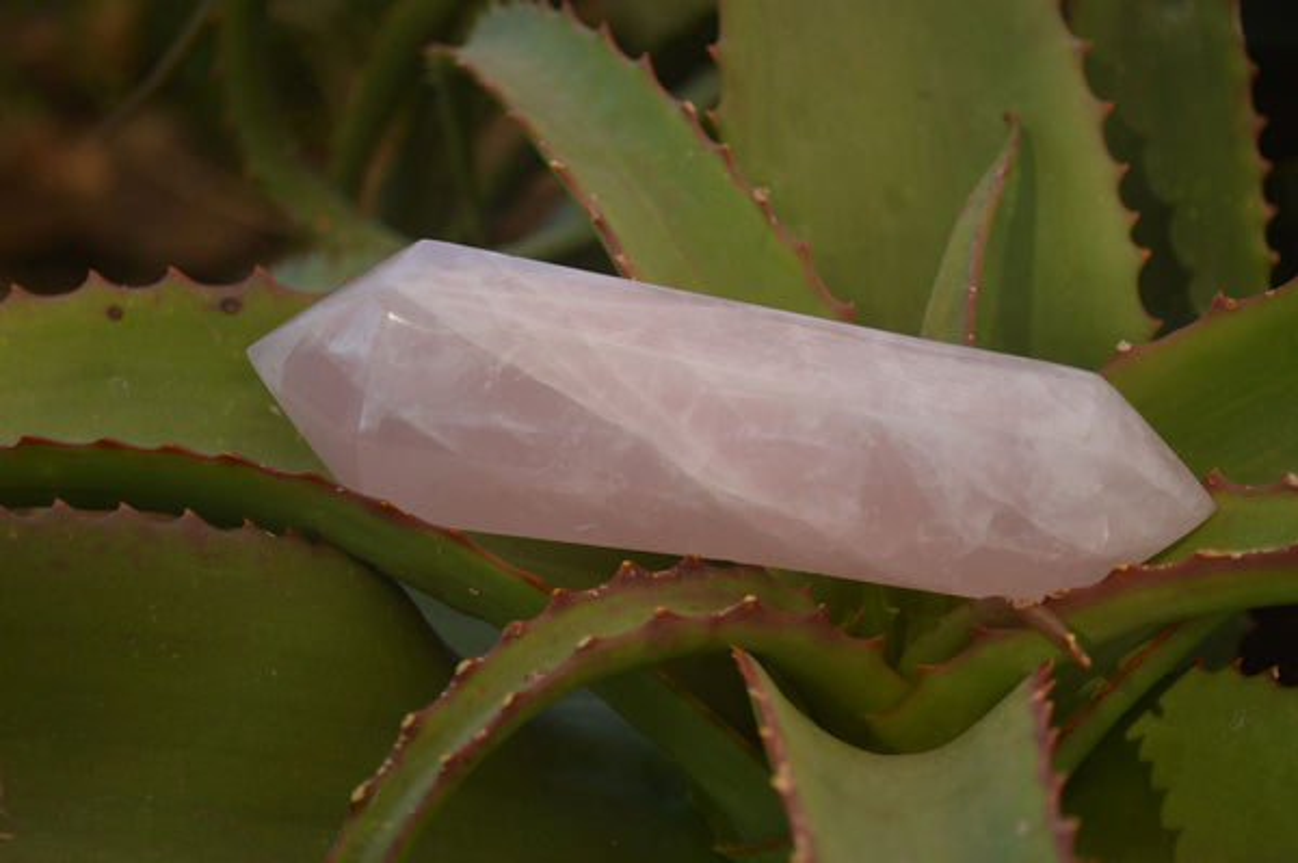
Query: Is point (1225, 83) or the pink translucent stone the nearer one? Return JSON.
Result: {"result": "pink translucent stone"}
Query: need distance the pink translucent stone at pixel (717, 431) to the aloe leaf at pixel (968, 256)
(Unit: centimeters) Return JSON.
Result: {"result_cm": 6.3}
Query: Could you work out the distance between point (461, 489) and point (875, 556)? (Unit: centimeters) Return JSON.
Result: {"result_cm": 5.7}
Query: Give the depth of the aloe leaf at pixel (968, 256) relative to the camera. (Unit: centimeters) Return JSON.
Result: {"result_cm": 37.2}
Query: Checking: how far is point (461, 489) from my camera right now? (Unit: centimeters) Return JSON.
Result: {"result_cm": 33.9}
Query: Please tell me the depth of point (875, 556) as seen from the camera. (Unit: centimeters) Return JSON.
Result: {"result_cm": 33.7}
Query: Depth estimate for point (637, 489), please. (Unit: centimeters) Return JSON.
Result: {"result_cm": 33.3}
